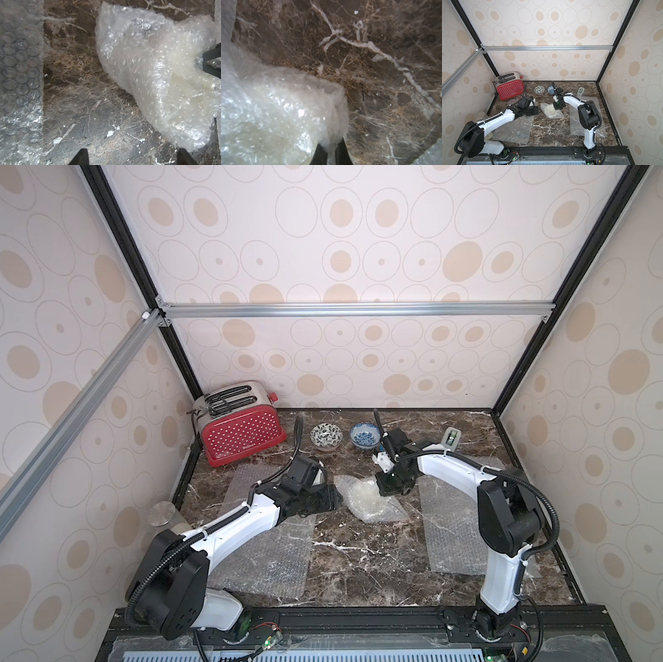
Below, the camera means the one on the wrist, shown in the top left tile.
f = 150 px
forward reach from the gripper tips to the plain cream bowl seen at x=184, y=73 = 10 cm
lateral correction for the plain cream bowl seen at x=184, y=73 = right
